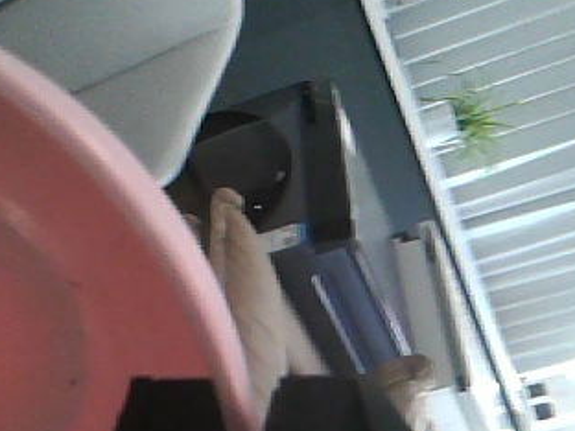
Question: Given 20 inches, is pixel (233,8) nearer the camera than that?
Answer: No

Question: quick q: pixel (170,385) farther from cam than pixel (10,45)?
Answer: No

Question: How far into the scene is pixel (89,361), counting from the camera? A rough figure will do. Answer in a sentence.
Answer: Pixel (89,361) sits about 6 inches away.

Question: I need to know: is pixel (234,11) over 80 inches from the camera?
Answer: No

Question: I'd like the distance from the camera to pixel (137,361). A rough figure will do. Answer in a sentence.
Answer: I'd estimate 6 inches.

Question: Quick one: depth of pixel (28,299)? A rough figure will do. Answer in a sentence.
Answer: I'd estimate 6 inches.

